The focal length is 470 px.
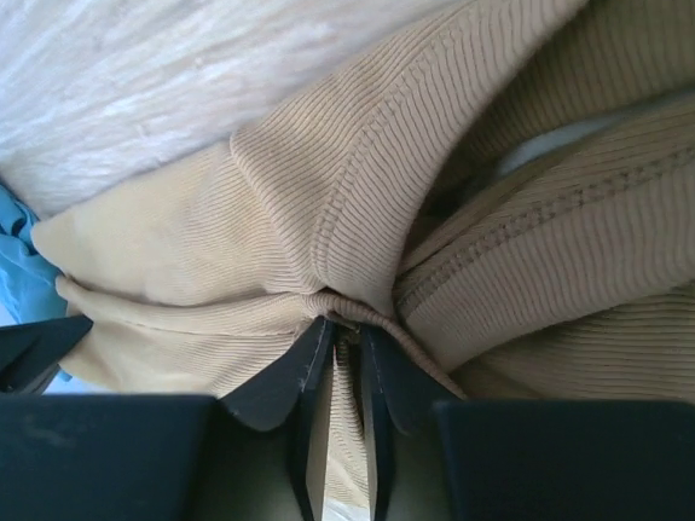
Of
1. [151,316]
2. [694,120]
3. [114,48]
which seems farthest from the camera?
[151,316]

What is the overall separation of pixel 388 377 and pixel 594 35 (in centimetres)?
7.2

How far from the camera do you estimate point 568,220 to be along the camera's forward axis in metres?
0.09

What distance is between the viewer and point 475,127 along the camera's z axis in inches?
4.06

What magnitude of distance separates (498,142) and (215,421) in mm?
85

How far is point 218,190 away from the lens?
0.574ft

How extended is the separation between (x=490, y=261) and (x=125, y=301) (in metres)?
0.27

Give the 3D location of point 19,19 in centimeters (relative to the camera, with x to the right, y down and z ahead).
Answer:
(-18.0, -13.2, 26.1)

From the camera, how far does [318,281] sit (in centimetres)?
13.9

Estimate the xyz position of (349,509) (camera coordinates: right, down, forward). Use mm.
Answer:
(1, 121, 226)

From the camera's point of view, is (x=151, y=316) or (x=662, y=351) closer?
(x=662, y=351)

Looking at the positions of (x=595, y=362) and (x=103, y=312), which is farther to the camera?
(x=103, y=312)

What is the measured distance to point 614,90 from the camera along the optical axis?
83 mm

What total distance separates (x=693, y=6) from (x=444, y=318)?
0.08 metres

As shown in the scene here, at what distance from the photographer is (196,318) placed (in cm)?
23.0

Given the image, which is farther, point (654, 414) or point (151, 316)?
point (151, 316)

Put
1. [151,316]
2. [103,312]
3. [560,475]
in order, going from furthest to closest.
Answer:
[103,312] > [151,316] > [560,475]

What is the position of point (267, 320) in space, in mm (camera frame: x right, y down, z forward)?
(-31, 24, 186)

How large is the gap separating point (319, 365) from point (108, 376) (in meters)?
0.34

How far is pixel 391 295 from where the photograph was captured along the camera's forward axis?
12.6cm

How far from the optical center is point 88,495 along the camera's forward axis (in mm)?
31

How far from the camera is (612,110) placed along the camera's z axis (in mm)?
85

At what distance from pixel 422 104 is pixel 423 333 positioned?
0.06 m
